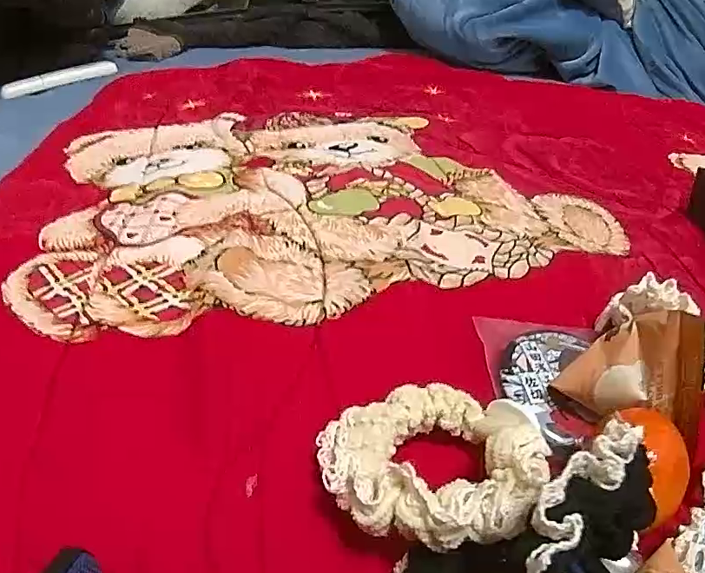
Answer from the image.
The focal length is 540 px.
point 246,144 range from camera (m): 0.365
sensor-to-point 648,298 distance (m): 0.169
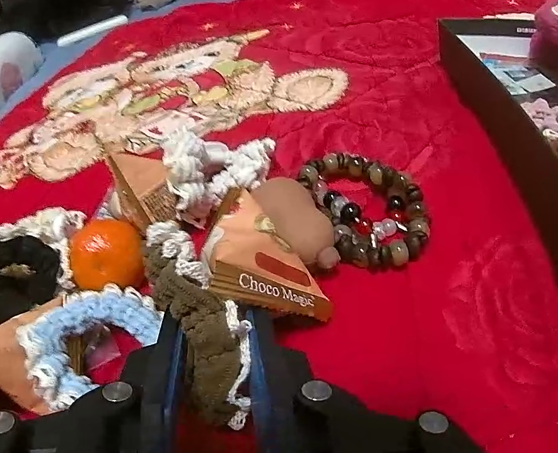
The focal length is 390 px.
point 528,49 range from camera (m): 0.271
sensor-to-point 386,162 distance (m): 0.218
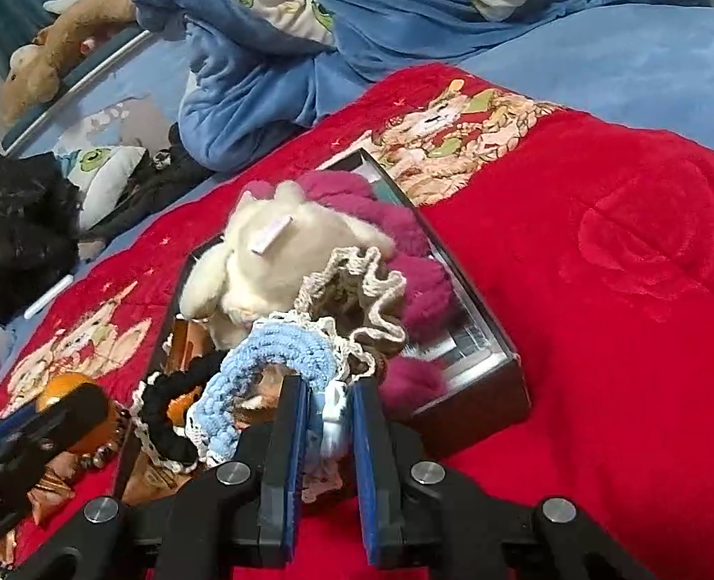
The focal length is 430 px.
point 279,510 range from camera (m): 0.071
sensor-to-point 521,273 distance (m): 0.223
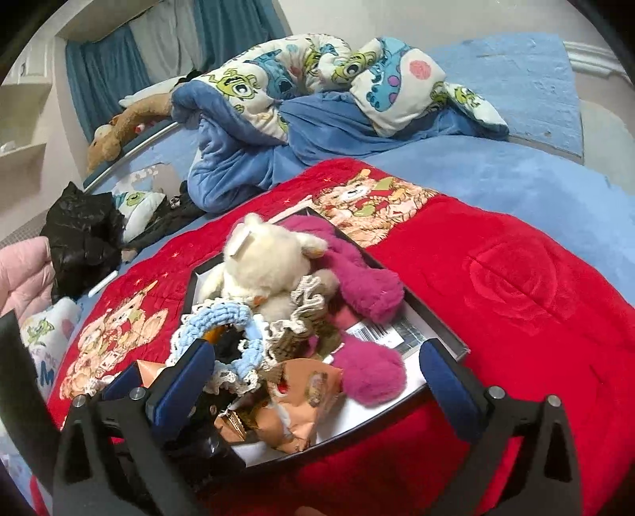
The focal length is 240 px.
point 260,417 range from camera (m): 0.127
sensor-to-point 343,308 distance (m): 0.215
